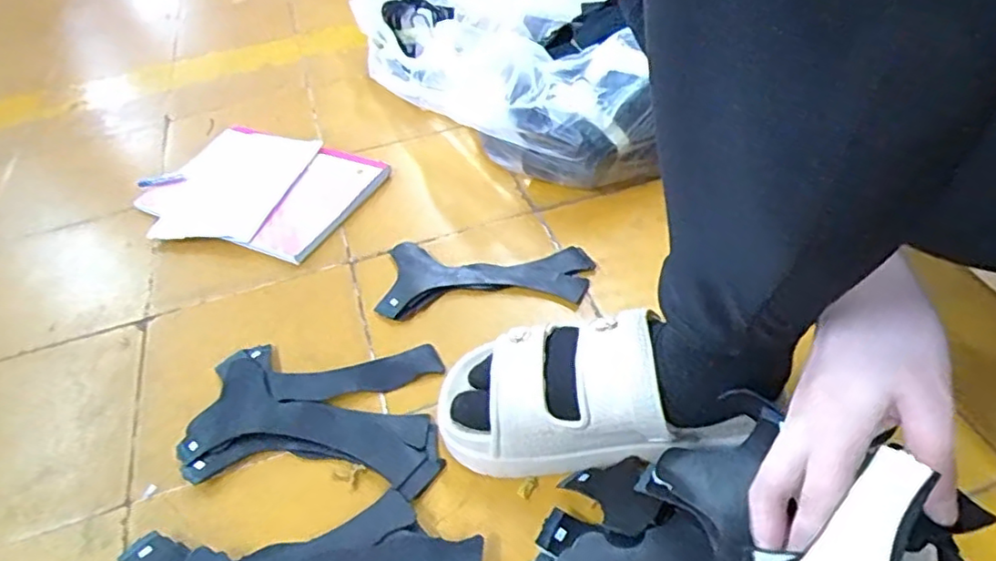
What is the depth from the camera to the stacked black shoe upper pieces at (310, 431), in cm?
51.8
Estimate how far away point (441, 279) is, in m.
0.612
